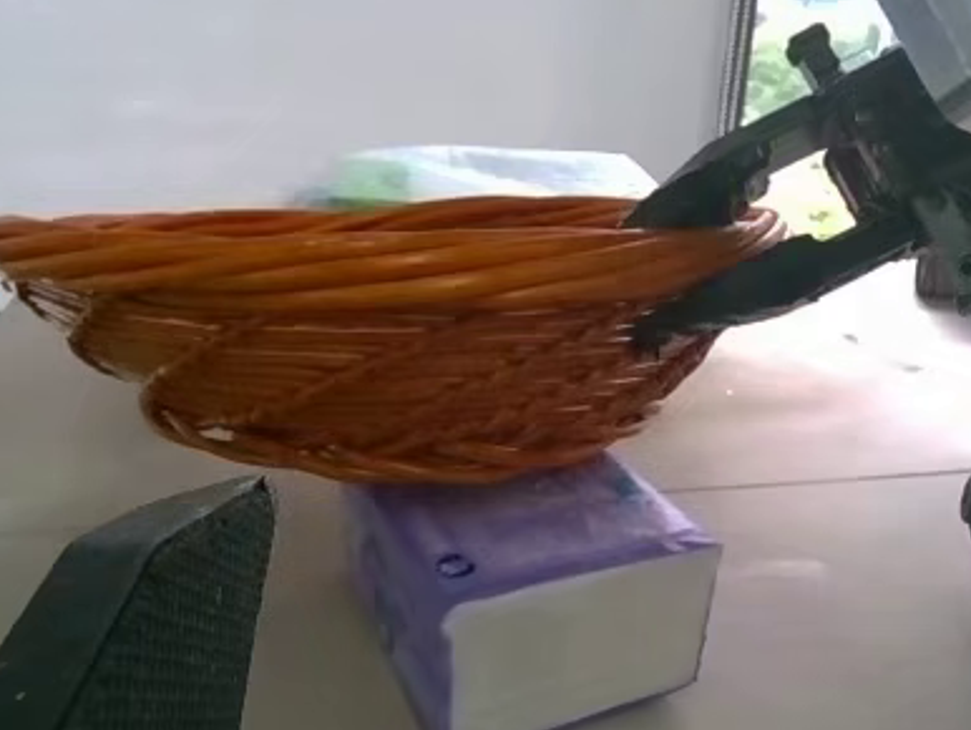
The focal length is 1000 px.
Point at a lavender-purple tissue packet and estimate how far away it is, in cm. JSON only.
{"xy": [539, 602], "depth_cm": 27.2}
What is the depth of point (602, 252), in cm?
25.8
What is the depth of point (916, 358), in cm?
59.4
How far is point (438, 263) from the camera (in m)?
0.243
